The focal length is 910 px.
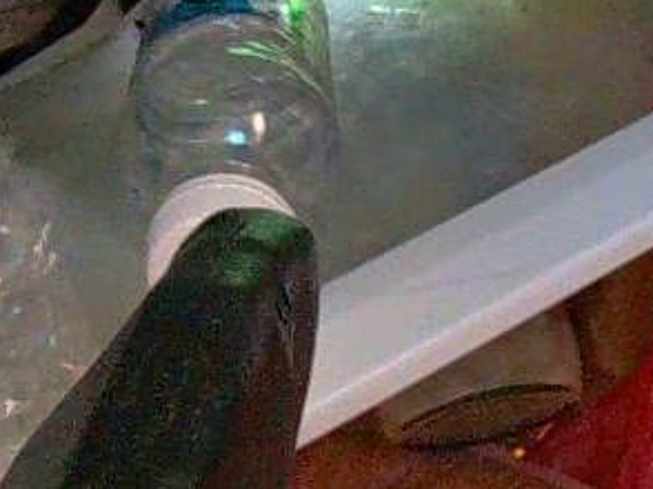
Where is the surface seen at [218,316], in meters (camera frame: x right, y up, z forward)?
(-0.008, -0.006, 0.075)

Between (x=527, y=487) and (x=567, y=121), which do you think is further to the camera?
(x=527, y=487)

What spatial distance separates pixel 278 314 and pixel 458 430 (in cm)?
28.3

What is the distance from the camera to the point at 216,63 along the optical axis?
227mm

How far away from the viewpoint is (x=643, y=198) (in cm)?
22.0

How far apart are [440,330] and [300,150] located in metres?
0.056

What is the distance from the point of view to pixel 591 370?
36.2cm

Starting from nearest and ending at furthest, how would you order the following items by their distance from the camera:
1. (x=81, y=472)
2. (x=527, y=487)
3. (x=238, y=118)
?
1. (x=81, y=472)
2. (x=238, y=118)
3. (x=527, y=487)

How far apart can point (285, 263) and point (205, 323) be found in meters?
0.017

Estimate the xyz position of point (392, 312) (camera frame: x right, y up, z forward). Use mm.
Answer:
(15, -16, 211)

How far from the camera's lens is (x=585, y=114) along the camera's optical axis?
0.855 feet

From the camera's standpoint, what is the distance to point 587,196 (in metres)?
0.224

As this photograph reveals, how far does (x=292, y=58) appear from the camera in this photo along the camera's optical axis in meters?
0.235

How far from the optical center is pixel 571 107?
0.873 ft

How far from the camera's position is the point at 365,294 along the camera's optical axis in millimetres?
216

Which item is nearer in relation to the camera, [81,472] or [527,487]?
[81,472]

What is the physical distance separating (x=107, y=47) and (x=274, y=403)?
0.329 meters

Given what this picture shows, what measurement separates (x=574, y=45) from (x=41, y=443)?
0.261 m

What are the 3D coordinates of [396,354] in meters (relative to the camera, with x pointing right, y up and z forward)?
(0.016, -0.025, 0.203)

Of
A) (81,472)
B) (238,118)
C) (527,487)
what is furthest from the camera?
(527,487)

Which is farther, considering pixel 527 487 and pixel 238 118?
pixel 527 487

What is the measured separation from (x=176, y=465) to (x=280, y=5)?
209 mm

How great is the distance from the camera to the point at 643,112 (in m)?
0.251
